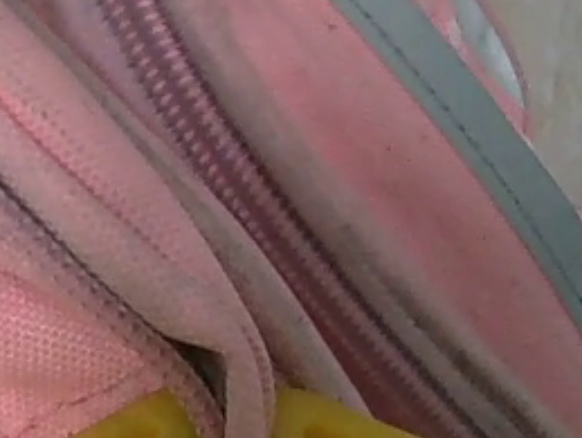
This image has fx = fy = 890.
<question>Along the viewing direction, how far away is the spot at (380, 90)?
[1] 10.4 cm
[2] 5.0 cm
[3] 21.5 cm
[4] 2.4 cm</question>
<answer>[1] 10.4 cm</answer>
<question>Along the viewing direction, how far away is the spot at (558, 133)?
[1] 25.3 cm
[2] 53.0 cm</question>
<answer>[2] 53.0 cm</answer>
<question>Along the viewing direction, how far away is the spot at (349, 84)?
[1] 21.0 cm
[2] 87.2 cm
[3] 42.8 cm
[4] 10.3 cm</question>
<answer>[4] 10.3 cm</answer>
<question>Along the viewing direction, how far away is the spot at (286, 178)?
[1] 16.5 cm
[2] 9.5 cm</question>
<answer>[2] 9.5 cm</answer>
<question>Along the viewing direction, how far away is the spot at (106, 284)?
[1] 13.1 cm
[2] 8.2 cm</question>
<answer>[2] 8.2 cm</answer>
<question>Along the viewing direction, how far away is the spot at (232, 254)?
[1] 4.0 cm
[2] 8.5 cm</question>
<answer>[2] 8.5 cm</answer>
